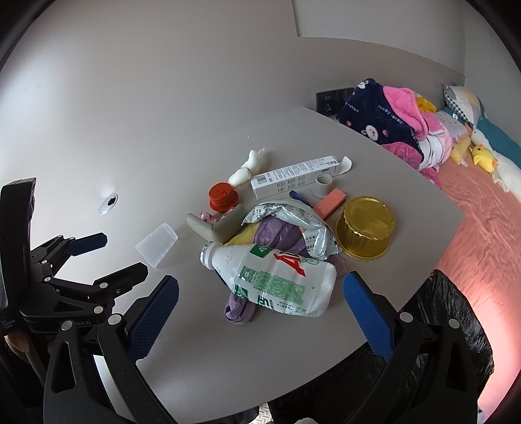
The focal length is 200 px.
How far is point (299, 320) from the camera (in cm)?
18.8
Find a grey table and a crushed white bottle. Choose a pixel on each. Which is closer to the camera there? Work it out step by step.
Grey table: at (157, 204), depth ≈ 34.1 cm
Crushed white bottle: at (277, 277), depth ≈ 17.9 cm
Comparison: 17.9 < 34.1
Answer: crushed white bottle
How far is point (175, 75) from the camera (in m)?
0.315
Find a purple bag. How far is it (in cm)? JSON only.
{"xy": [241, 310], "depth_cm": 18.7}
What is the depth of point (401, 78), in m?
0.569
